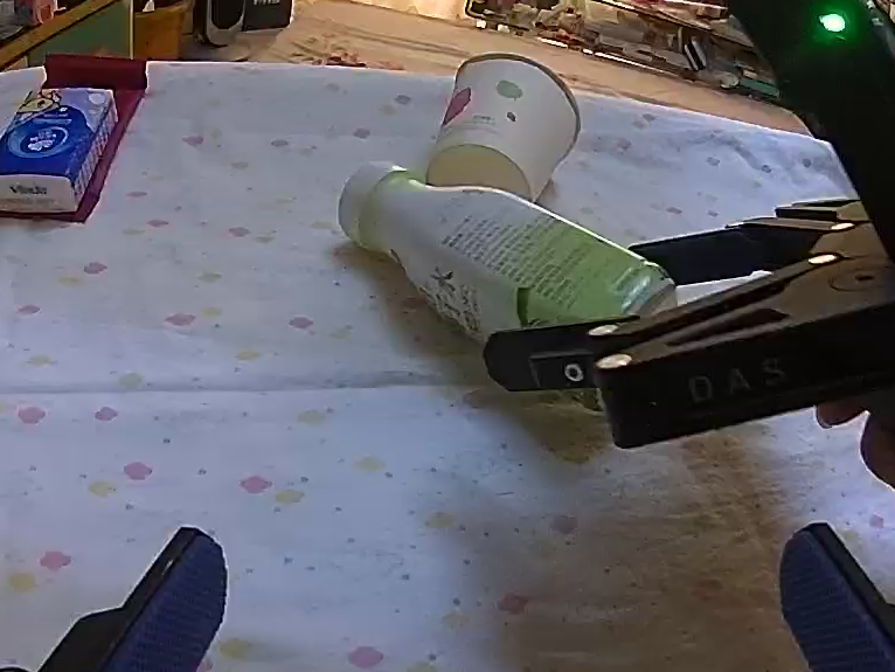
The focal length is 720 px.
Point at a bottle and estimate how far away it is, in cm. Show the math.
Position in the image: (497, 263)
Opposite edges: (465, 331), (529, 201)
Apparent span = √((529 − 465)² + (331 − 201)²) = 145 px
Real span ≈ 5.4 cm
Depth = focal length × real span / apparent span = 720 × 5.4 / 145 = 26.8 cm
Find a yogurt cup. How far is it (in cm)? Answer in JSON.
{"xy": [510, 125], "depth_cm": 34.0}
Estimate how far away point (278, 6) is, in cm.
231.8
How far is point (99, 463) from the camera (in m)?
0.217
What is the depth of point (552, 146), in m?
0.361
